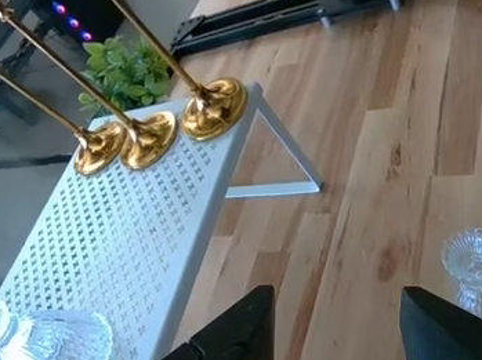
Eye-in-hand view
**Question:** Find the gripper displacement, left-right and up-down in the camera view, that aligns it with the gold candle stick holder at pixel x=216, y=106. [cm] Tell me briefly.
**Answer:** Roughly 7.9 centimeters left and 2.8 centimeters up.

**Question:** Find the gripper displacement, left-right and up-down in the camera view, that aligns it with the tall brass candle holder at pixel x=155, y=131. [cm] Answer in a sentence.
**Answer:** Shift 14.2 centimeters left and 0.3 centimeters up.

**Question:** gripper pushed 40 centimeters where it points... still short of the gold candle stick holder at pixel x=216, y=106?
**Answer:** No.

